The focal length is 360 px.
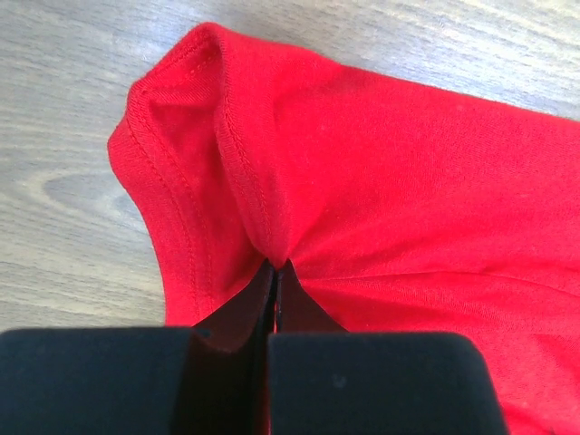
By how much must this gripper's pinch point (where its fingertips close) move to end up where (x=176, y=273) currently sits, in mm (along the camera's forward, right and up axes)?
(4, -44, -3)

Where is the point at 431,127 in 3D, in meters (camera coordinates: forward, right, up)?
(0.134, 0.053, 0.036)

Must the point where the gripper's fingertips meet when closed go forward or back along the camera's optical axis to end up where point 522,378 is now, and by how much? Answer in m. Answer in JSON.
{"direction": "forward", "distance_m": 0.036}

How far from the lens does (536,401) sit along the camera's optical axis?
0.634 feet

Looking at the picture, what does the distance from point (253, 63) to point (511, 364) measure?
0.620ft

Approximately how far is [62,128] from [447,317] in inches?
6.98

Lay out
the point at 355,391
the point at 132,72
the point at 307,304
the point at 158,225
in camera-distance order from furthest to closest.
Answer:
1. the point at 158,225
2. the point at 132,72
3. the point at 307,304
4. the point at 355,391

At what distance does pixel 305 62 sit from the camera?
0.397 feet

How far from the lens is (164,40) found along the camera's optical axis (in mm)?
118

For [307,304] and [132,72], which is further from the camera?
[132,72]

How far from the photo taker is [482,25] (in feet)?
0.404

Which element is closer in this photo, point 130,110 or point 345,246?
point 130,110

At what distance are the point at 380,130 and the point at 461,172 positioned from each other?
1.51 inches

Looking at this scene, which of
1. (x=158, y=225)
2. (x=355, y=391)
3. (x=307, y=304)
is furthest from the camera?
(x=158, y=225)

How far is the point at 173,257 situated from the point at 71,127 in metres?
0.062

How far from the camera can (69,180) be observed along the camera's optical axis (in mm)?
135

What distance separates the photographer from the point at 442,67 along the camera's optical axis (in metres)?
0.128

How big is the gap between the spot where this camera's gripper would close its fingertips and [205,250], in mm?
31

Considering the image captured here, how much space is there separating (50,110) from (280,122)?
3.21 inches

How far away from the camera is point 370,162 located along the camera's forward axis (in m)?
0.139

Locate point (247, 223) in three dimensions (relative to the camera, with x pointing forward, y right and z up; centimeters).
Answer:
(14.6, -1.8, -0.1)

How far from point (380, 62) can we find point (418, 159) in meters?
0.039

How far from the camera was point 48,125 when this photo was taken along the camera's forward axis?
126 millimetres

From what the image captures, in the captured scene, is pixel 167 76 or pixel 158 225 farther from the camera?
pixel 158 225

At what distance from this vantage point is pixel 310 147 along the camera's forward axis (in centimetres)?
13.6

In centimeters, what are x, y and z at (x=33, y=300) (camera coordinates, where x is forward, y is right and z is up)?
(15.5, -11.4, -3.5)

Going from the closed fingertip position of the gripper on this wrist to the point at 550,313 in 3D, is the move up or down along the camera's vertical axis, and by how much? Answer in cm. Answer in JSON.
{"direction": "down", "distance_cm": 2.5}
